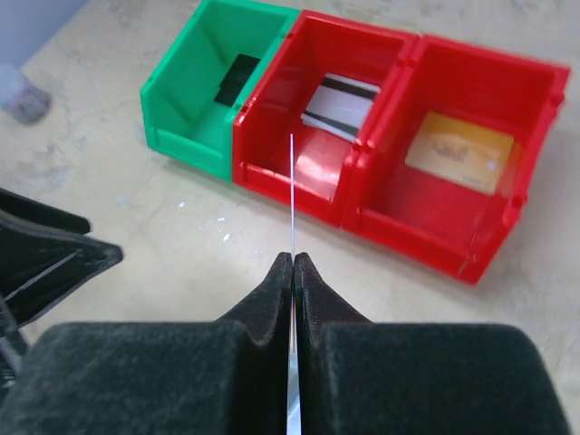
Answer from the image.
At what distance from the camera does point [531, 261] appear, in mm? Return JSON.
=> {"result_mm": 302}
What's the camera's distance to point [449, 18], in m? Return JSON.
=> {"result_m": 0.401}
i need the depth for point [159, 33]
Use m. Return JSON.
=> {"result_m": 0.506}
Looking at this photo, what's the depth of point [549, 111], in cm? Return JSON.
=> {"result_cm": 25.8}
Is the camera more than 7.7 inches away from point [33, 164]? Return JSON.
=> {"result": true}
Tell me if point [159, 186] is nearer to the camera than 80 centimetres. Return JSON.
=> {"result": true}
